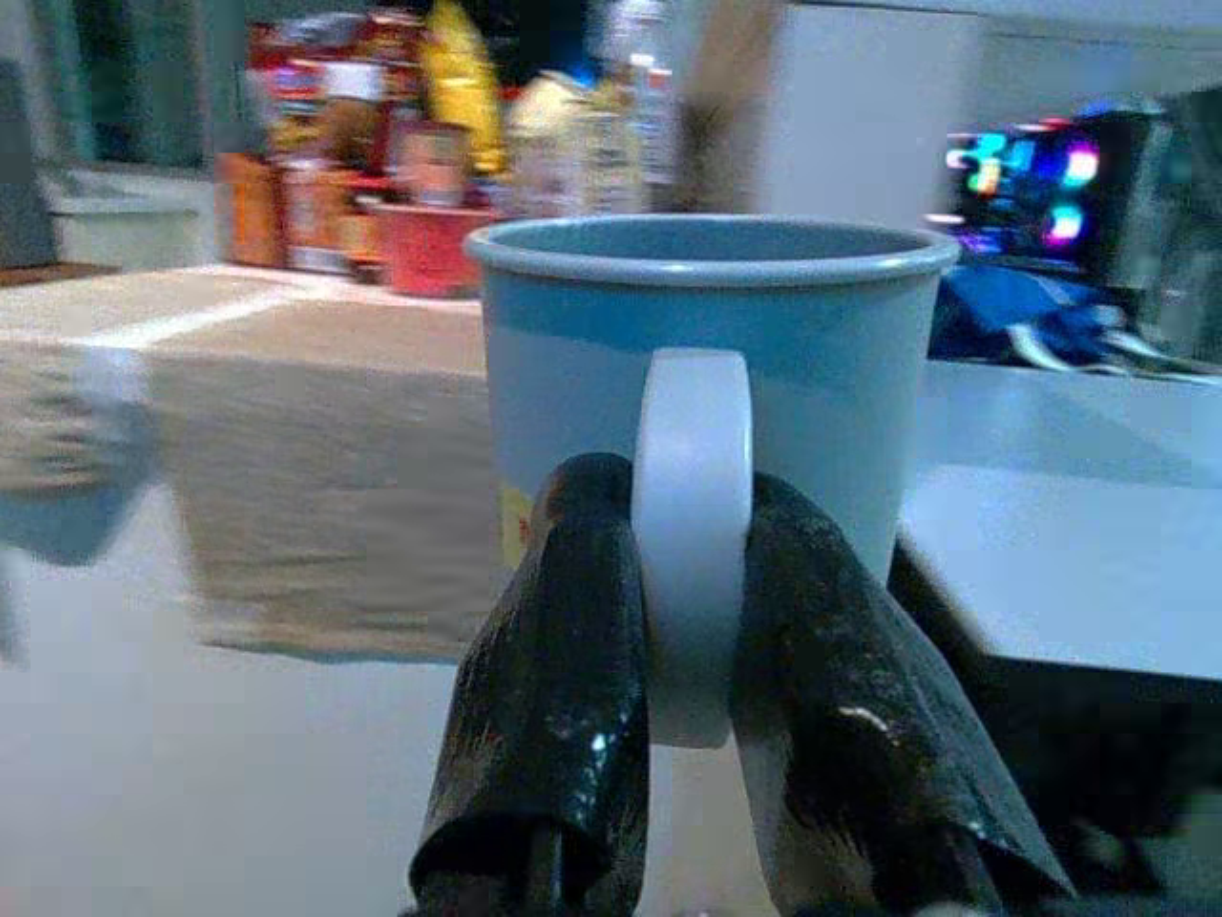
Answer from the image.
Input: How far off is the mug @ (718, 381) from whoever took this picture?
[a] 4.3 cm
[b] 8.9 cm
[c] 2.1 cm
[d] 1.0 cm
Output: [b] 8.9 cm
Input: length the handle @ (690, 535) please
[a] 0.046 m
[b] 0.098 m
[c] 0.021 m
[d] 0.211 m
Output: [a] 0.046 m
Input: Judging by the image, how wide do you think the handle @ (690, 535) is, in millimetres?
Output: 10 mm
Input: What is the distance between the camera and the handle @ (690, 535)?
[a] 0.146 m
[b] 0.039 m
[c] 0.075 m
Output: [c] 0.075 m
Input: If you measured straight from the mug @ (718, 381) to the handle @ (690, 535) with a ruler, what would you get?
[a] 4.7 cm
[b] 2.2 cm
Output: [b] 2.2 cm
